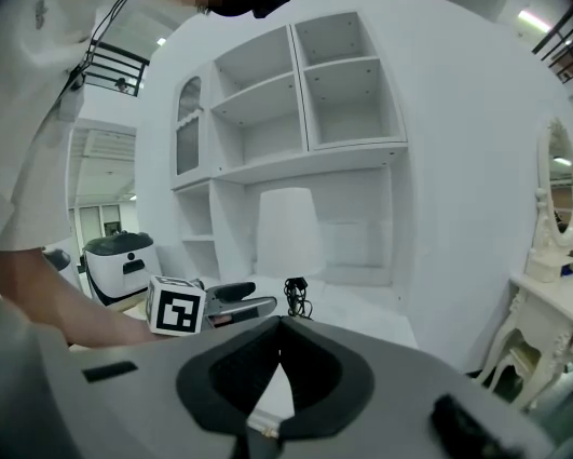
The point at (286, 172) or the point at (259, 132): which one is farther away from the camera? Tell me briefly.
Answer:
The point at (259, 132) sits farther back.
Compare the point at (177, 176) with the lamp at (287, 231): which one is closer to the camera? Tell me briefly.
Answer:
The lamp at (287, 231).
Would you say the point at (412, 265) is behind the point at (296, 201), depth-wise, from the camera's view? Write 1 for yes and 0 for no.
Answer:
1
What is the distance between the camera and the point at (333, 225)? Tell me briefly.
Answer:
The depth is 0.723 m.
distance the lamp at (287, 231) and the point at (286, 172)
Tell me briefly.
Answer:
Close to 0.436 m.
Need depth of the point at (220, 193) from the camera. Tell me briefly.
Answer:
It's about 0.678 m away.
